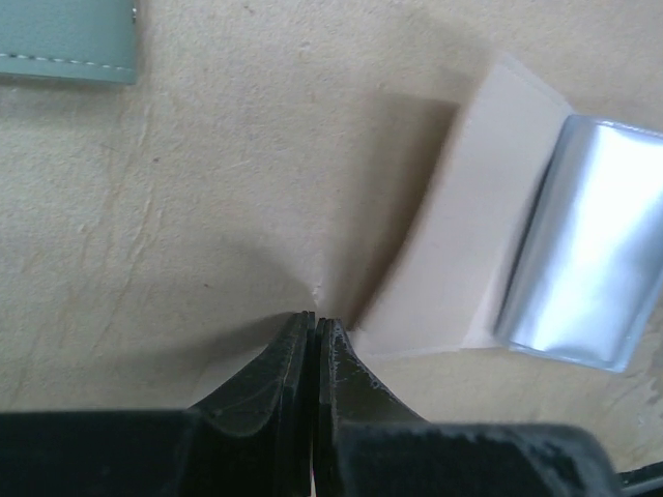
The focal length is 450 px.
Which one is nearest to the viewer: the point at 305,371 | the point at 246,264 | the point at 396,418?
the point at 396,418

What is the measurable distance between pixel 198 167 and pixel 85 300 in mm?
49

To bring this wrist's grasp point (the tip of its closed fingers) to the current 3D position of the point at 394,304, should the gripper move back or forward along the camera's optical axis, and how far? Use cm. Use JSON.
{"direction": "forward", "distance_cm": 1.9}

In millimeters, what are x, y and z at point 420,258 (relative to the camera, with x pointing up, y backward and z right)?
(-4, -166, 33)

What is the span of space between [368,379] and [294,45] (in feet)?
0.315

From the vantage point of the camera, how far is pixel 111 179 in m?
0.119

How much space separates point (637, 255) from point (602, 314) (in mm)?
27

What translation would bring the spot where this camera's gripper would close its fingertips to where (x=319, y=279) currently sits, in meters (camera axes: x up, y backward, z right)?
(0.015, -0.006, 0.000)

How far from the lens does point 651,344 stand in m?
0.264

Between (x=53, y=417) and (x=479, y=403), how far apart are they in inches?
8.18

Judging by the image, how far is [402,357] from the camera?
0.589 ft

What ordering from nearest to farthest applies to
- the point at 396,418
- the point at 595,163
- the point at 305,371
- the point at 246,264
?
the point at 396,418 → the point at 305,371 → the point at 246,264 → the point at 595,163

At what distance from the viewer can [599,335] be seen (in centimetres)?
18.2

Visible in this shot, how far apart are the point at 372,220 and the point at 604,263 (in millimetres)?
96

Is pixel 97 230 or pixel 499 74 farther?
pixel 499 74

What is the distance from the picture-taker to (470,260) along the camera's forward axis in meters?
0.177

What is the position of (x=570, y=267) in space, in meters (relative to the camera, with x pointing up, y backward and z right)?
(-0.008, -0.174, 0.094)

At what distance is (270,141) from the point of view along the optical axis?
0.440 feet

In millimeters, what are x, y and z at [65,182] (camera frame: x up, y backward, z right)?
(17, -115, -68)

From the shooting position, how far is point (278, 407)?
0.075 metres

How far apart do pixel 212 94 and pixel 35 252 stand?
62mm

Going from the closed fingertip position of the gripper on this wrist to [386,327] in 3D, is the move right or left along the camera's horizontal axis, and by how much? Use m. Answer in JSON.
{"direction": "right", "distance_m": 0.025}

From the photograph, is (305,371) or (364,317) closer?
(305,371)

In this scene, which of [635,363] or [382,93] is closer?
[382,93]

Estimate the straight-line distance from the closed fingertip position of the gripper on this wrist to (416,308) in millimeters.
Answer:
44

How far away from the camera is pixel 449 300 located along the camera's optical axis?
0.583 ft

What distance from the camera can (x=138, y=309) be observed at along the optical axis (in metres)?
0.131
